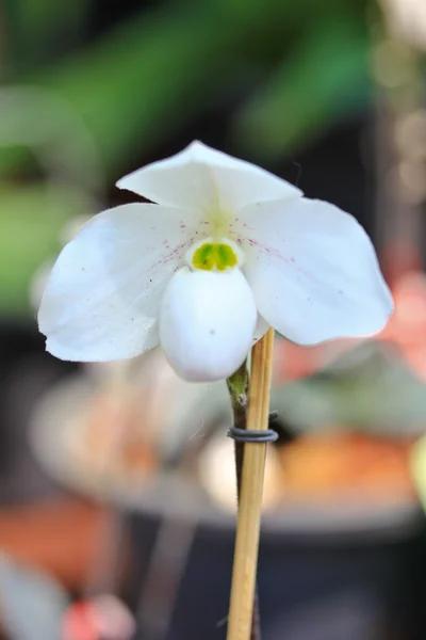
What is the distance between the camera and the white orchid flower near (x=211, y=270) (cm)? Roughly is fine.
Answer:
roughly 25 cm
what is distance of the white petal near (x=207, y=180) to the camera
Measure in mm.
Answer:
roughly 247 mm
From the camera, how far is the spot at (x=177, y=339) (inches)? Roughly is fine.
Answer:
roughly 9 in
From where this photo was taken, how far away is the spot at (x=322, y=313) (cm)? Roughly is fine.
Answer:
roughly 25 cm
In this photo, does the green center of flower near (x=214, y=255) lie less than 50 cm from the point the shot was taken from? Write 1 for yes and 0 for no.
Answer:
1
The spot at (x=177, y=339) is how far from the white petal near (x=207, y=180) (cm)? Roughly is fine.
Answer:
roughly 3 cm
